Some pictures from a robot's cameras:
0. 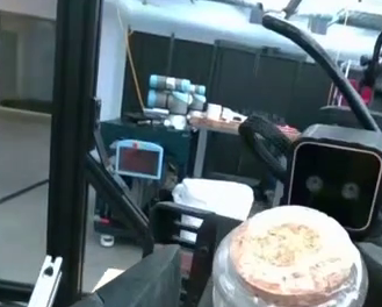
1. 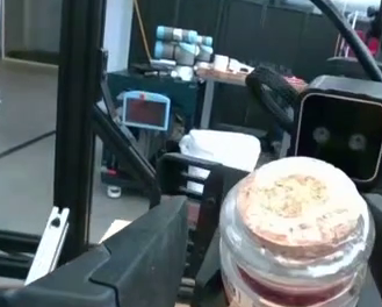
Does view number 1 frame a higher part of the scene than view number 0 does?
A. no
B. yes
A. no
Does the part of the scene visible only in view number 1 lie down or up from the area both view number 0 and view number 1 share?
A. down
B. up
A. down
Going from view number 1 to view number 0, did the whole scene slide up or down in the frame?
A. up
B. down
B. down
